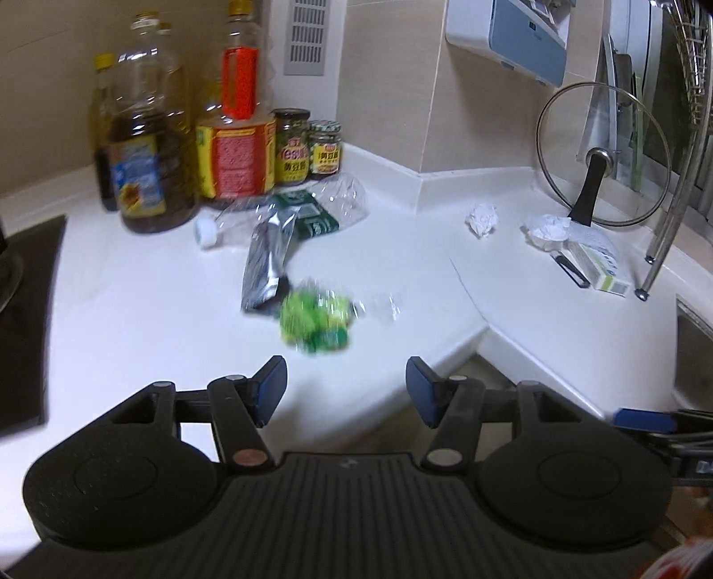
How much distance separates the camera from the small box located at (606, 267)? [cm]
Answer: 38.1 cm
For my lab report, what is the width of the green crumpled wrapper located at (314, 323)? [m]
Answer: 0.053 m
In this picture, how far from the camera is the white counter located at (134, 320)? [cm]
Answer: 25.4 cm
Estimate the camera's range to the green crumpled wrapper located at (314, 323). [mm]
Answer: 233 mm
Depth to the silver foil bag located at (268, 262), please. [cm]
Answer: 27.8 cm
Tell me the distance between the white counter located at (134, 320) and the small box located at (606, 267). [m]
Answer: 0.590 m
